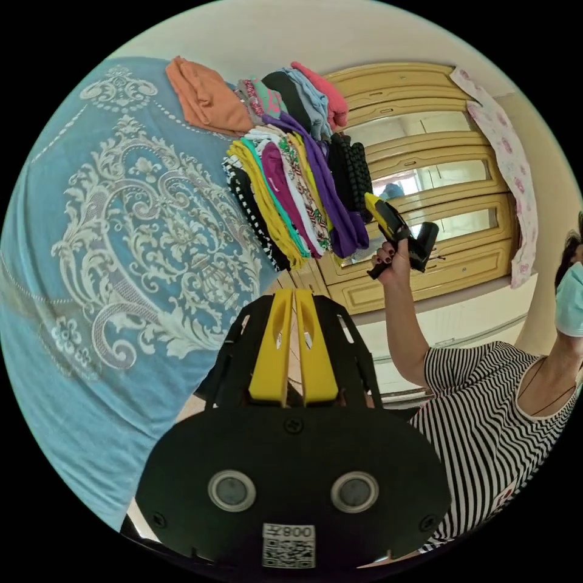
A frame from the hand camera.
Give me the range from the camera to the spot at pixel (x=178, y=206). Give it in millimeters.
306 millimeters
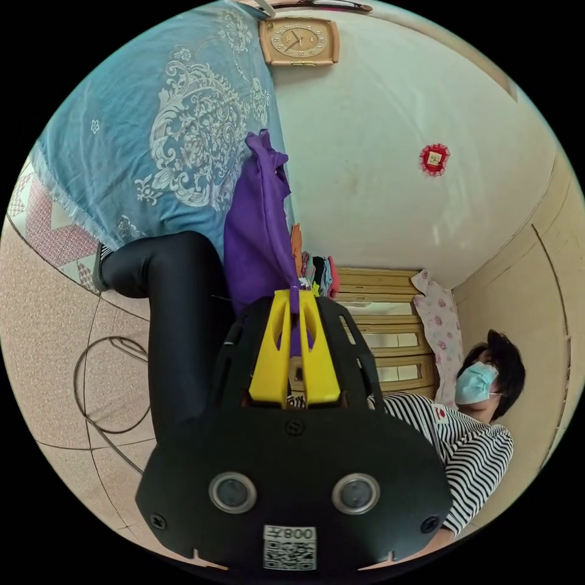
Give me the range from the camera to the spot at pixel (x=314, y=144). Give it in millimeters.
1122 millimeters
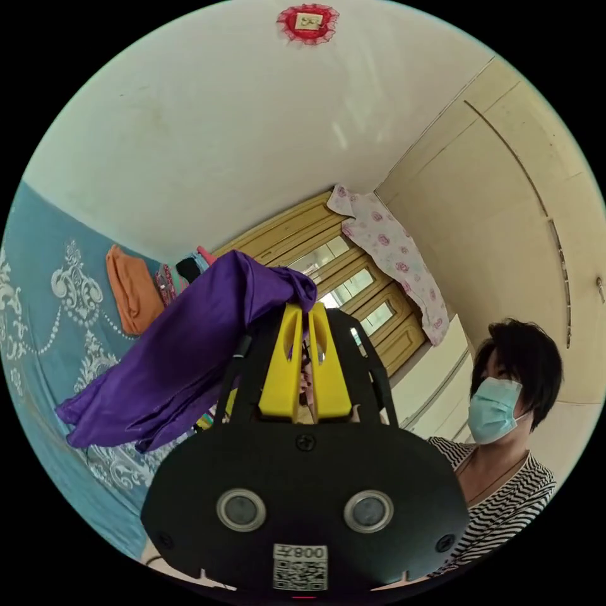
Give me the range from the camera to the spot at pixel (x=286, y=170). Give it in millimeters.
1379 millimeters
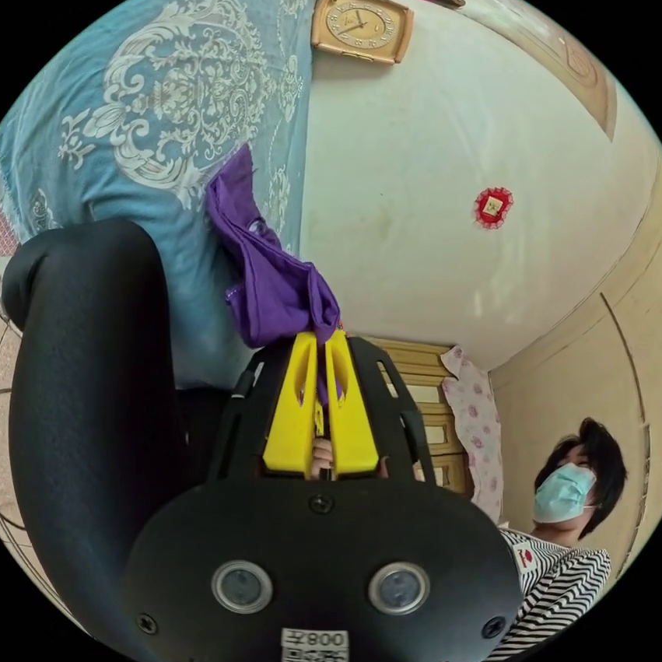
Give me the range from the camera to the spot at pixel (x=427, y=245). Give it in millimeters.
1688 millimeters
